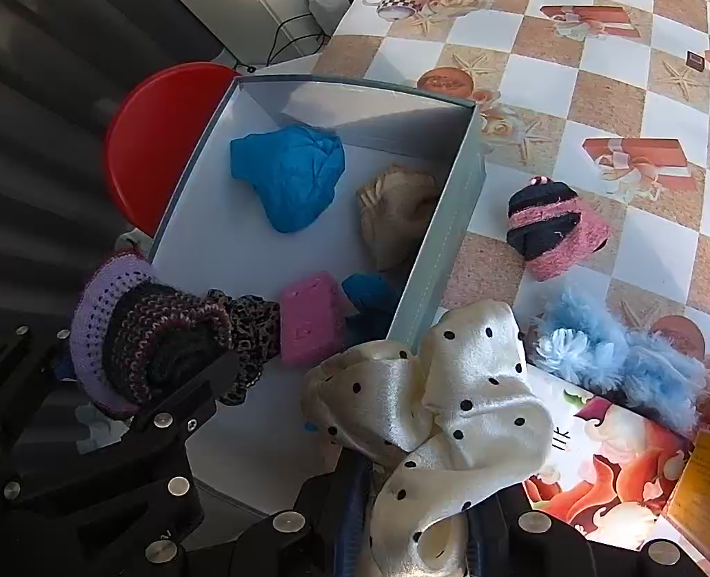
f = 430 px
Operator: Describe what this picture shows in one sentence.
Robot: Black gripper jaws hold soft fabric items above an open box with a pale interior, next to a table with a checkered, patterned cover and more fabric items on it.
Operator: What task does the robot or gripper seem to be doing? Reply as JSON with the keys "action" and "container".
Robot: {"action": "moving soft fabric items into or out of a container", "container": "open box"}
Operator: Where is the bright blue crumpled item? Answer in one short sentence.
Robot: It is inside the open box.
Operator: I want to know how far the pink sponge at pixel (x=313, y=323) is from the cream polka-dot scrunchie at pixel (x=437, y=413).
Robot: 22.2 cm
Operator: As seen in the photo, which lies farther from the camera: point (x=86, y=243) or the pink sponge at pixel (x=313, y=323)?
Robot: point (x=86, y=243)
